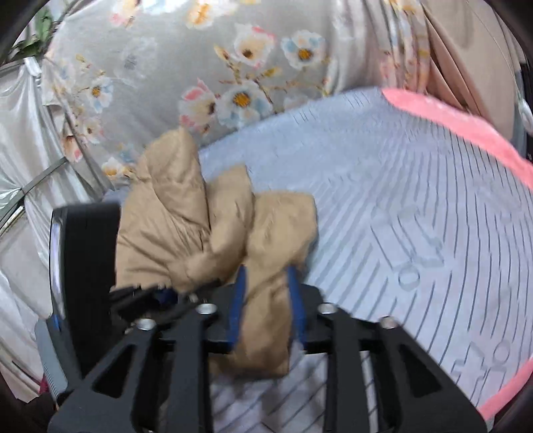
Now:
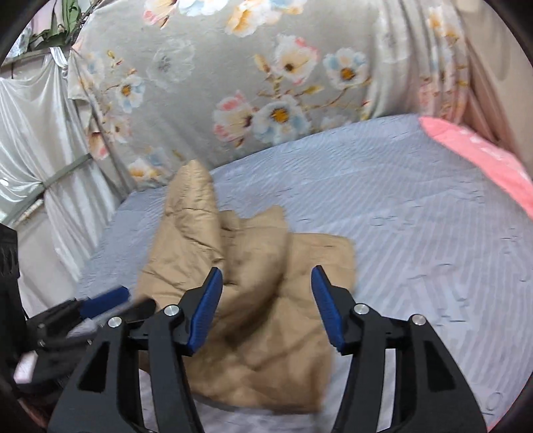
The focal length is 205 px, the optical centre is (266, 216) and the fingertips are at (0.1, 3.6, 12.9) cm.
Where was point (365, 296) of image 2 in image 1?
[326, 244]
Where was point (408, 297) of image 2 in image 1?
[372, 241]
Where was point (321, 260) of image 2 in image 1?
[283, 215]
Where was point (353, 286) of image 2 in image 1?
[313, 236]
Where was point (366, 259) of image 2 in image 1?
[325, 211]
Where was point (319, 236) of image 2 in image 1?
[281, 194]
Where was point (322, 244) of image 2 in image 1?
[283, 201]
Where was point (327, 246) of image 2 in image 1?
[288, 202]
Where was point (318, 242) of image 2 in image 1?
[280, 199]
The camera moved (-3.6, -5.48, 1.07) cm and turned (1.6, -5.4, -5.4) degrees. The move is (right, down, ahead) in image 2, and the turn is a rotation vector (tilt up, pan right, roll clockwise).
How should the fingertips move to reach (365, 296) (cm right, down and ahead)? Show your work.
Same point in image 1: (326, 244)
Lens distortion: too large to triangulate
Depth ≈ 23.8 cm
Right of the camera ≈ 13.5 cm
Down from the camera ≈ 10.9 cm
From the fingertips = (right, down, depth) - fingertips = (13.5, 10.9, 23.8) - (0.1, 3.6, 12.9) = (13.4, 7.3, 10.9) cm
Would the fingertips close on that exact spot? no
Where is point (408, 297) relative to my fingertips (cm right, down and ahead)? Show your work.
Same point in image 1: (372, 241)
Lens distortion: too large to triangulate
Depth ≈ 20.5 cm
Right of the camera ≈ 18.7 cm
Down from the camera ≈ 10.7 cm
From the fingertips = (right, down, depth) - fingertips = (18.7, 10.7, 20.5) - (0.1, 3.6, 12.9) = (18.6, 7.1, 7.6) cm
Would the fingertips close on that exact spot? no
